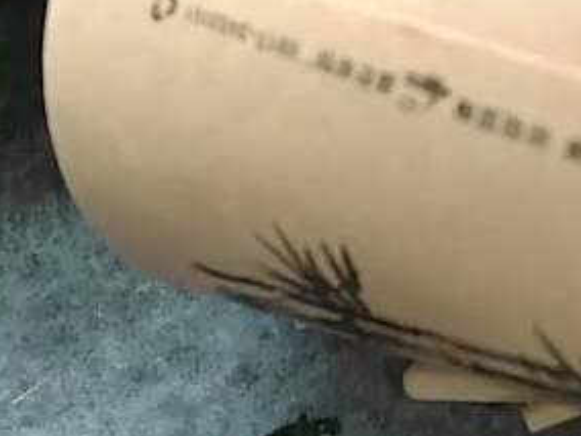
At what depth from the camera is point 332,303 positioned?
0.094 meters

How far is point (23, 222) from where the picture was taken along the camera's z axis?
15.8 centimetres

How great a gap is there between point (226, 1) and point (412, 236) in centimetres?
2.8

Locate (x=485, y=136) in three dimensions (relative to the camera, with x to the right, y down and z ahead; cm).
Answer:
(1.6, -0.7, 7.8)

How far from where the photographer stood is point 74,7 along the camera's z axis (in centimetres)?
9.8

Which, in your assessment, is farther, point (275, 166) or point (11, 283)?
point (11, 283)

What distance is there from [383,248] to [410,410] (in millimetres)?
56

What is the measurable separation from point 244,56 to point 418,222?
0.89 inches

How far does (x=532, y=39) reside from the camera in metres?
0.076

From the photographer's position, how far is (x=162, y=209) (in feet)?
0.323

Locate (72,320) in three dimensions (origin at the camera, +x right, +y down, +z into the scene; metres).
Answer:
(-0.036, 0.017, 0.152)

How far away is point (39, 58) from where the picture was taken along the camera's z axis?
6.38 inches

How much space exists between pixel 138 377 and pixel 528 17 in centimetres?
9.3

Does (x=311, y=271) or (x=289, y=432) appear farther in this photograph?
(x=289, y=432)

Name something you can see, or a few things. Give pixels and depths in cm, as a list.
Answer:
- cup (543, 119): 7.6 cm

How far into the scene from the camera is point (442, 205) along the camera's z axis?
0.081 meters

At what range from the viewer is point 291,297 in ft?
0.319

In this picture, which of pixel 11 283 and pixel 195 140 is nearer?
pixel 195 140
